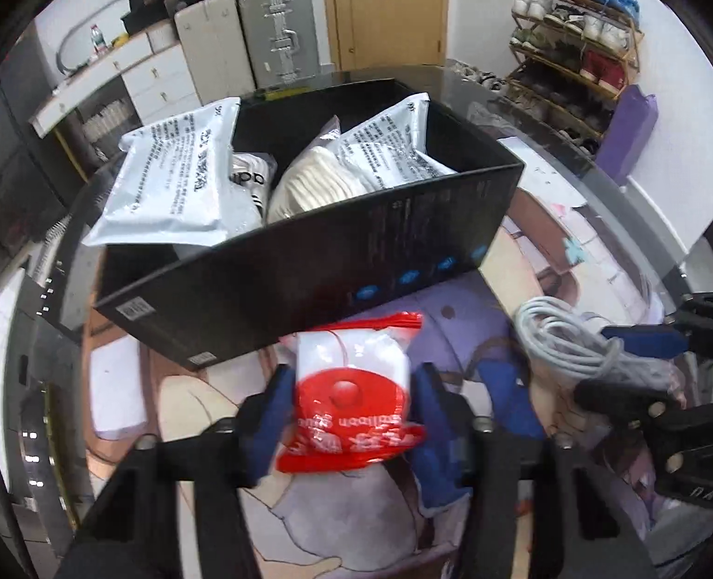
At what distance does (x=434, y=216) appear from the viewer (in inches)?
4.01

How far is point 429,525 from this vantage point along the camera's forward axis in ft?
0.290

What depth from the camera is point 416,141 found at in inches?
4.79

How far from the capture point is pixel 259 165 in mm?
152

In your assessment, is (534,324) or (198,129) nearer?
(198,129)

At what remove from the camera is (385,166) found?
0.443ft

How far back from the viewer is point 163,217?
0.289 feet

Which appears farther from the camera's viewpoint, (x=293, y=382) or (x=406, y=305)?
(x=406, y=305)

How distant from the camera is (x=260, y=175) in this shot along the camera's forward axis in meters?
0.148

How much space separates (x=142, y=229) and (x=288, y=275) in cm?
6.2

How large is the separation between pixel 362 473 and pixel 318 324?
0.073m

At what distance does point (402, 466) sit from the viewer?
0.343 feet

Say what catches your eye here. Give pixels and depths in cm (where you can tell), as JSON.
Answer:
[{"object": "red-and-white packet", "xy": [351, 392], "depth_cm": 10.2}, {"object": "printed mat", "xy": [358, 507], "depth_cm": 9.5}, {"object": "black box", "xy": [311, 267], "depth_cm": 10.0}, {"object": "shoe rack", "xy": [571, 49]}]

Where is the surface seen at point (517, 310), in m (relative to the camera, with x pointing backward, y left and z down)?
(-0.140, -0.089, 0.011)

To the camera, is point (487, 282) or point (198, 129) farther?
point (487, 282)

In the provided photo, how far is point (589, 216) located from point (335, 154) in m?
0.219

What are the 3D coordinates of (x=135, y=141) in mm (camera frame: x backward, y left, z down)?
(-87, 101, -69)

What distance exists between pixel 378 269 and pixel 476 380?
0.071 meters
